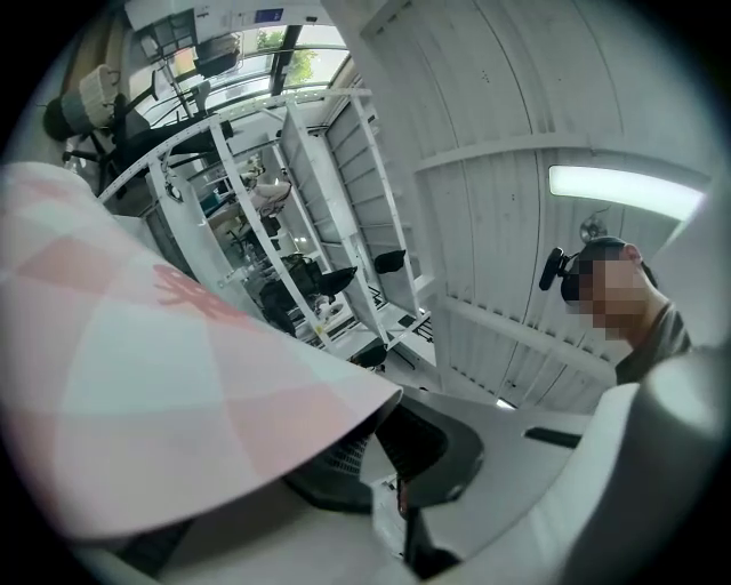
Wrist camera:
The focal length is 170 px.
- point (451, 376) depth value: 3.0 metres
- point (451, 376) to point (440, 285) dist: 1.9 metres
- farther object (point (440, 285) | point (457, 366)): Point (457, 366)
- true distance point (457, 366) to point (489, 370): 0.7 metres
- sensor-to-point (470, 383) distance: 2.8 metres
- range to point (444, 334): 2.7 metres
